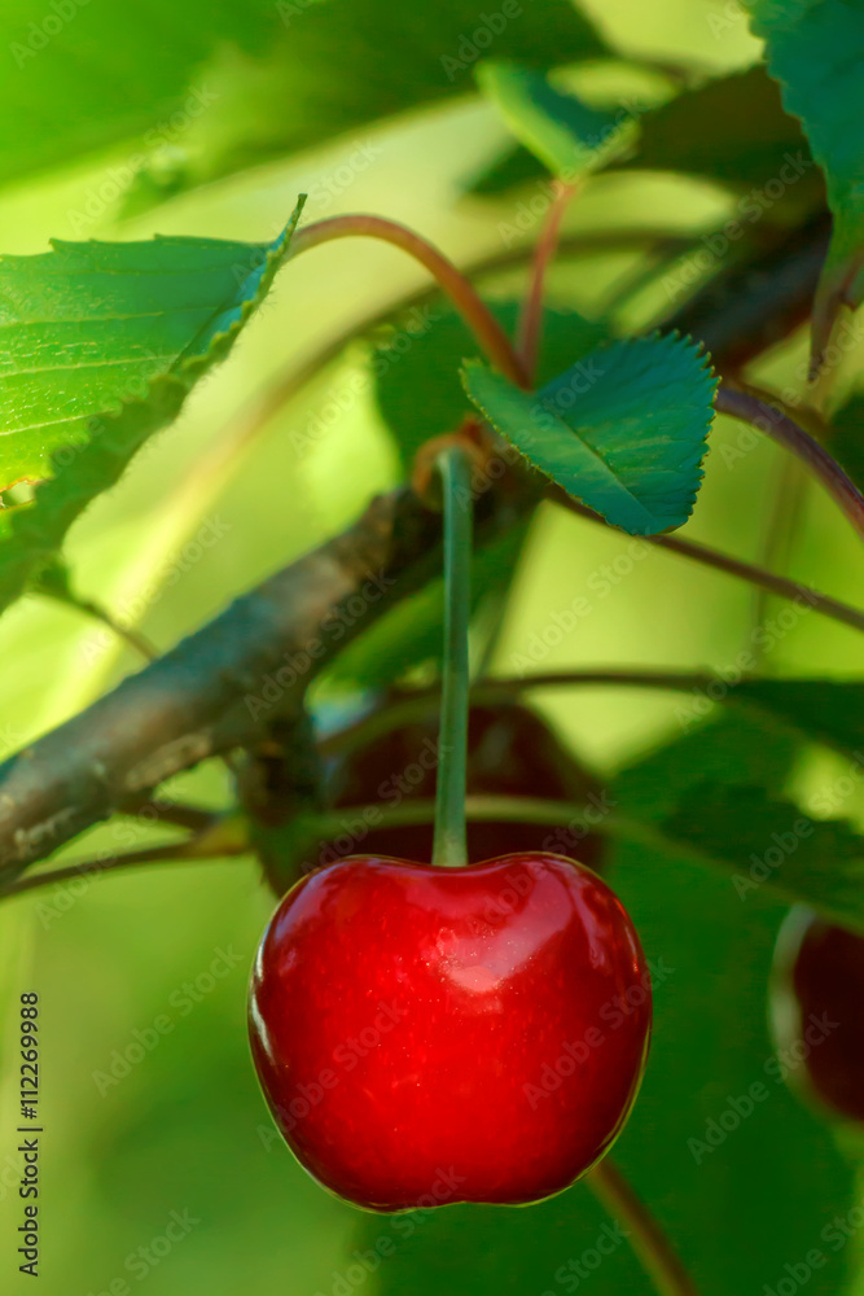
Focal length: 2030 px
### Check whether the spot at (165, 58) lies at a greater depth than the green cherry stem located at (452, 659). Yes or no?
yes

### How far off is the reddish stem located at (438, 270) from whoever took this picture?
I'd estimate 14.0 cm.

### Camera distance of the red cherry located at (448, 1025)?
Maybe 12.0 cm.

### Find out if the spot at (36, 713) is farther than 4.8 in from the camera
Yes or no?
yes

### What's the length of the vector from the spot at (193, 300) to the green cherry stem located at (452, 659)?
That's roughly 2.7 cm.

